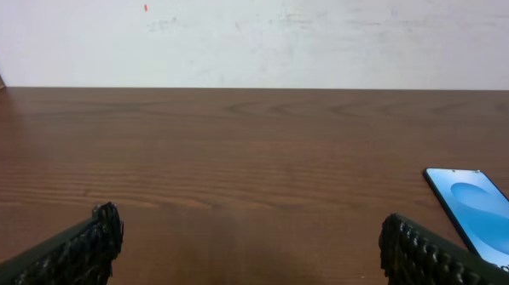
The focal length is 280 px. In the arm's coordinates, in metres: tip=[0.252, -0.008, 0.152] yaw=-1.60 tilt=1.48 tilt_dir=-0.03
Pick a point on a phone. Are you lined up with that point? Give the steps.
Phone: pixel (479, 208)
Where the gripper would land if lowered straight down: below the picture
Offset right in the picture ≈ 0.259 m
Offset up in the picture ≈ 0.157 m
Picture right, in the arm's axes = (cos(yaw), sin(yaw)) = (cos(-1.60), sin(-1.60)) = (-0.029, -1.000)
Picture up, in the arm's axes = (-sin(yaw), cos(yaw)) = (1.000, -0.029)
Move = offset right * picture right + offset up * picture up = 0.259 * (-0.029, -1.000) + 0.157 * (1.000, -0.029) = (0.149, -0.264) m
Goal = tip + move = (0.252, -0.008) + (0.149, -0.264) = (0.401, -0.272) m
Distance to move = sqrt(0.149^2 + (-0.264)^2) = 0.303 m
Lined up (within 0.02 m)? 0.303 >= 0.02, so no
